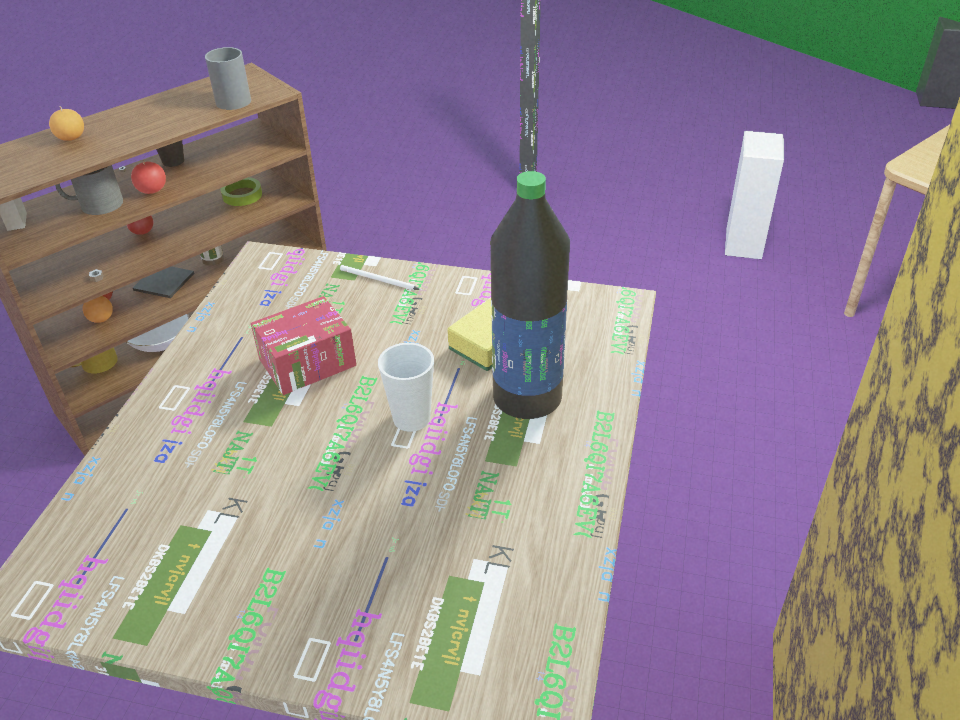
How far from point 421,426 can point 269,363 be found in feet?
0.719

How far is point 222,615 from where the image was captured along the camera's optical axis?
919 millimetres

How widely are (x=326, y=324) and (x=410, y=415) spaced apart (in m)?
0.179

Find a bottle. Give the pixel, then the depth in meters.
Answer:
(529, 303), 0.999 meters

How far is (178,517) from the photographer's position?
101.5cm

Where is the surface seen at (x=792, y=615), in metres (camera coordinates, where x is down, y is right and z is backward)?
(0.455, 0.557, -1.616)

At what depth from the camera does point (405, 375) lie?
1110 mm

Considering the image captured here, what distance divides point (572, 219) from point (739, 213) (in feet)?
1.764

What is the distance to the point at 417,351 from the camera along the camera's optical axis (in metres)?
1.087

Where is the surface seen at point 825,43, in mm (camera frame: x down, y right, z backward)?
(-1312, 1432, -3759)

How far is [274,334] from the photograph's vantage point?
1.152m

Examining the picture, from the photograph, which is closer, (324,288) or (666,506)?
(324,288)

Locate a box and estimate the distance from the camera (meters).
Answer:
(304, 344), 1.136 meters

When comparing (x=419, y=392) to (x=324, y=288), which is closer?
(x=419, y=392)

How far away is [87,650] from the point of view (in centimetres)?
89.2

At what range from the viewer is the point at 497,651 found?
0.882 metres

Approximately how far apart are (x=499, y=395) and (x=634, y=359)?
0.662 feet

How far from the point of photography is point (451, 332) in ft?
3.919

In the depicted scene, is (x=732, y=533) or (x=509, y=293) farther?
(x=732, y=533)
